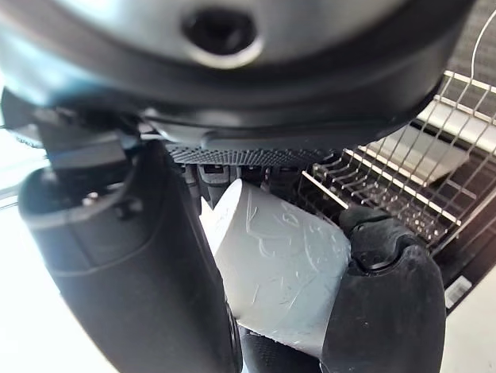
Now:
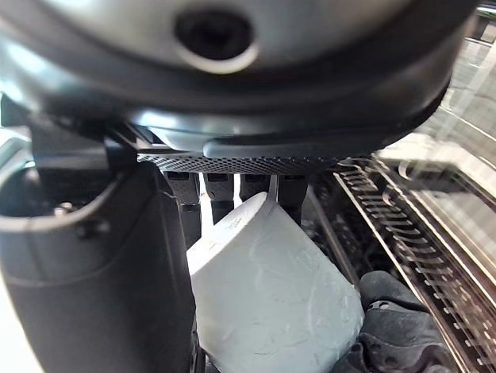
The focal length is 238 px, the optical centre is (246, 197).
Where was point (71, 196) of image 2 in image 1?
moved
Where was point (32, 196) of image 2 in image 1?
moved
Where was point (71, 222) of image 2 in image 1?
moved
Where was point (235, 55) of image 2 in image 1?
moved
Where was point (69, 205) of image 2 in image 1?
moved
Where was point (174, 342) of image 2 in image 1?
on the gripper
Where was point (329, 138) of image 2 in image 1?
on the gripper
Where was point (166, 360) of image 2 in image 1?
on the gripper
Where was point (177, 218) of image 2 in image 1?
on the gripper
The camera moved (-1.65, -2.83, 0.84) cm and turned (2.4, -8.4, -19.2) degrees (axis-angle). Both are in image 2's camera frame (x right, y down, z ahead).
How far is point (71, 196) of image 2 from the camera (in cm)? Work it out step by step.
Match in image 1: it moved, so can't triangulate
Depth by eye ≈ 5.0 cm
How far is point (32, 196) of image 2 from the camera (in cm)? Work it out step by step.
Match in image 1: it moved, so can't triangulate
Depth by eye ≈ 4.8 cm
